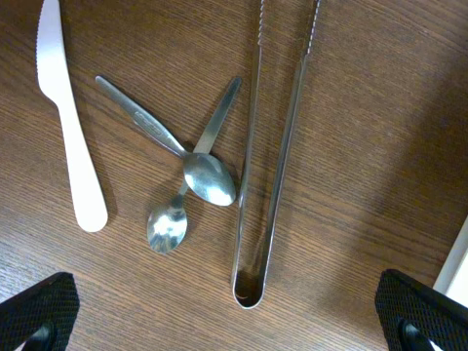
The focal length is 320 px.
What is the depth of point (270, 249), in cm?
23.0
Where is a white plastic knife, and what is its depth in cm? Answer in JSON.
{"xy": [54, 78], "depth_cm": 22.6}
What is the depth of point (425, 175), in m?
0.236
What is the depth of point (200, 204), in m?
0.230
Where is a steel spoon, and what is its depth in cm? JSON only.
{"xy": [207, 175], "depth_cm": 22.0}
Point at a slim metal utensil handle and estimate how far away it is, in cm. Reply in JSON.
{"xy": [249, 301], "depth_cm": 22.9}
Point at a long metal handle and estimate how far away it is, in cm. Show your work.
Pixel: (144, 120)
Edges: (96, 77), (184, 155)
Apparent size = √((184 − 96)² + (155 − 77)²) = 118 px
Physical size ≈ 8.6 cm
Distance from the camera = focal length × physical size / apparent size = 320 × 8.6 / 118 = 23.3 cm
